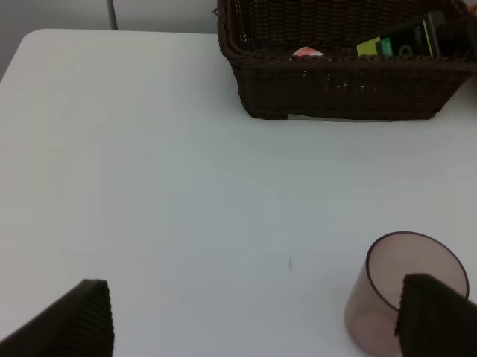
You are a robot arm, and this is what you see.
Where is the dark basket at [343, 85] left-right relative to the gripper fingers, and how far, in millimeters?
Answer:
right: 110 millimeters
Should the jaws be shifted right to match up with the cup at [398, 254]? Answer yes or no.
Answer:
yes
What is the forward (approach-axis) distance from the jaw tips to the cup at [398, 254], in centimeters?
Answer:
19.0 centimeters
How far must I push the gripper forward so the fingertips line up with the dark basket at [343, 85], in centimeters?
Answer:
39.4 centimeters
